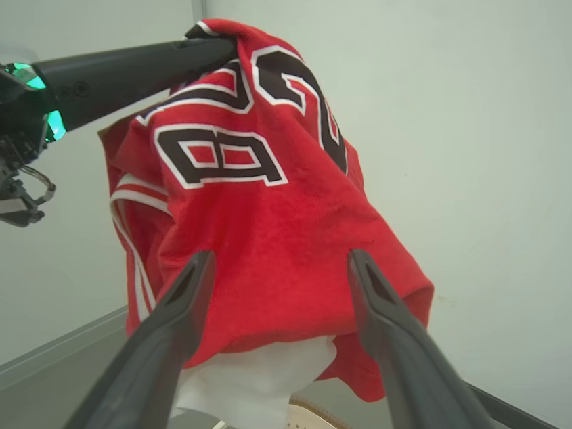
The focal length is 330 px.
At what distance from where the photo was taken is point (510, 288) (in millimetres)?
503

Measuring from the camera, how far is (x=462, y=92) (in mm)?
491

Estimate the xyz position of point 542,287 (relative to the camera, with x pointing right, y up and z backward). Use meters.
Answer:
(0.381, -0.107, -0.469)

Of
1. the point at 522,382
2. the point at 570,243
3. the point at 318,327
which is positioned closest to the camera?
the point at 318,327

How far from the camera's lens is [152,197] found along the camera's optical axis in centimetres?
16.5

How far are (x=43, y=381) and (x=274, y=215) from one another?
0.855m

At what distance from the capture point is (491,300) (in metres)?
0.527

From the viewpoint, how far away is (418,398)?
62mm

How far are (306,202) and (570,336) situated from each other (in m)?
0.534

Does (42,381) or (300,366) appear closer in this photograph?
(300,366)

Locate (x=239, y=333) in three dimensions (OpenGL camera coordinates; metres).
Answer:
(-0.020, -0.053, -0.145)

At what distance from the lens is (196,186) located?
15.7 cm

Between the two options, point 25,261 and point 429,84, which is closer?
point 429,84

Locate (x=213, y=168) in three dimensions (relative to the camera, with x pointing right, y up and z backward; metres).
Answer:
(-0.034, 0.022, -0.164)

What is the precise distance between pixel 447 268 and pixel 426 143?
21.7cm

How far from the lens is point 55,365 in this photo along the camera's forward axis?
756 millimetres

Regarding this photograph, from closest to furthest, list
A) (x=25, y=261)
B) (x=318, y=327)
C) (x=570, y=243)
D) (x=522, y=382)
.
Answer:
(x=318, y=327), (x=570, y=243), (x=522, y=382), (x=25, y=261)

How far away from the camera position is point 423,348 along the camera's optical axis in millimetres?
73

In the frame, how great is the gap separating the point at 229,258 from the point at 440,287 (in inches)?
20.95

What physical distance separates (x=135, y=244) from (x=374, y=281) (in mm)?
124

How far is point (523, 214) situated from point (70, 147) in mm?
800

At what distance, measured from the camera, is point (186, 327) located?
90 mm

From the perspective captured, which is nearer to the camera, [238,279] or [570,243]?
[238,279]
